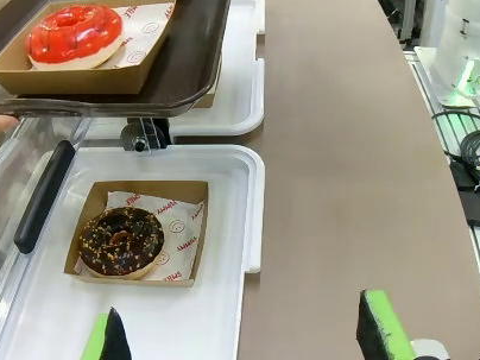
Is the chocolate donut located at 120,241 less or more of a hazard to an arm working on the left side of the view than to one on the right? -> more
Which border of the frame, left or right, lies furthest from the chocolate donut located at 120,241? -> right
